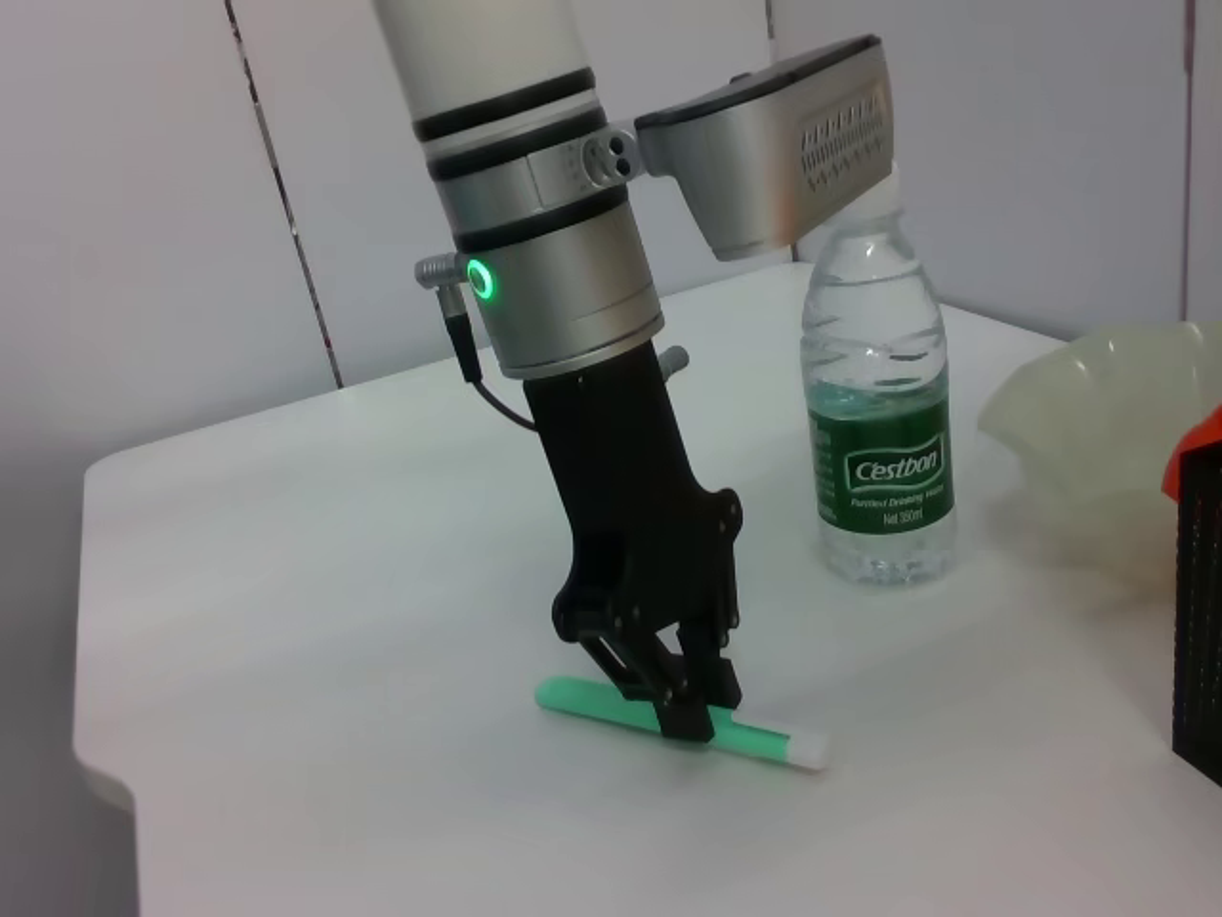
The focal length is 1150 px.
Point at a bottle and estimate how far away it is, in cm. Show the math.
Position in the image: (871, 319)
Opposite edges: (805, 383), (948, 372)
Span in pixels = √((948 − 805)² + (383 − 372)²) = 143 px
Real span ≈ 5.8 cm
Distance from the camera = focal length × real span / span in pixels = 1150 × 5.8 / 143 = 46.6 cm
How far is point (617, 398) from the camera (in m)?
0.36
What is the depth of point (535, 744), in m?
0.45
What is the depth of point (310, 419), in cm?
83.9
